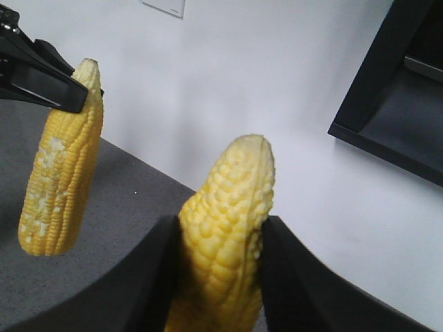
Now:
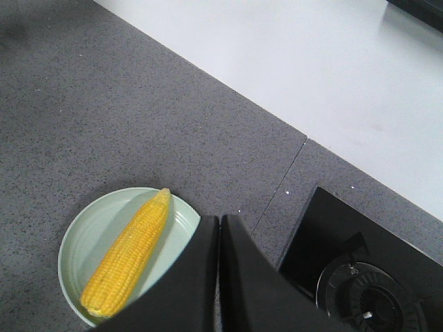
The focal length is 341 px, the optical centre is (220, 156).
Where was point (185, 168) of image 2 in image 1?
hidden
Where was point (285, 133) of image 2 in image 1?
hidden
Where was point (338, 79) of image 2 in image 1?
[306, 194]
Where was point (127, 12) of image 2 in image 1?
[116, 139]
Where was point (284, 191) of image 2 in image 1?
hidden
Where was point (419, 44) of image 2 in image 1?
[371, 164]
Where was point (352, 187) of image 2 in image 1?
hidden
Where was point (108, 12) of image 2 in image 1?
[99, 140]
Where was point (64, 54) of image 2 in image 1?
hidden
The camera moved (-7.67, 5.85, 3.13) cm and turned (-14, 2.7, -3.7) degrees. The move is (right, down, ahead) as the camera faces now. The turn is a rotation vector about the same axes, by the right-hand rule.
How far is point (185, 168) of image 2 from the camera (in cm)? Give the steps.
Same point in image 1: hidden, so can't triangulate
Estimated depth ≈ 57.0 cm
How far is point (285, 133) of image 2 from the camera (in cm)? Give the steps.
Same point in image 1: hidden, so can't triangulate
Estimated depth ≈ 68.8 cm
